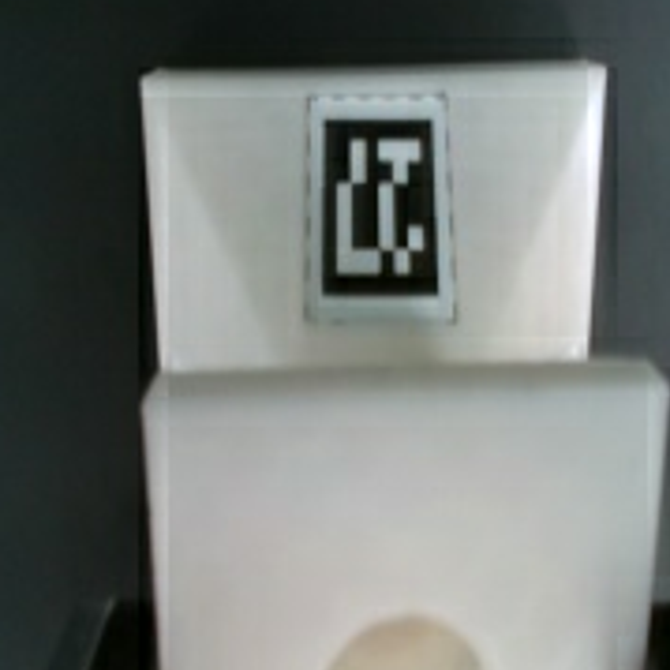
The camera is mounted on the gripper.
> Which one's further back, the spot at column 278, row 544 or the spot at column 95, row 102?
spot at column 95, row 102
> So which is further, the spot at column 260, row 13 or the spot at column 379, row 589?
spot at column 260, row 13
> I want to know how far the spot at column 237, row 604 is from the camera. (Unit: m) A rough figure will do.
0.09
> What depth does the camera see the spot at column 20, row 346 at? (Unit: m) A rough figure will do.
0.13
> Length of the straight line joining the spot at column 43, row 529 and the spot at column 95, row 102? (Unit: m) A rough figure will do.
0.06
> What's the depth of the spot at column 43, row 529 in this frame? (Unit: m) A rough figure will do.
0.14
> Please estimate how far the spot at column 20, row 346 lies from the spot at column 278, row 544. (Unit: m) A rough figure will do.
0.08
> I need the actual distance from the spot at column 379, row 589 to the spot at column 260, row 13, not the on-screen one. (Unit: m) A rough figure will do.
0.07
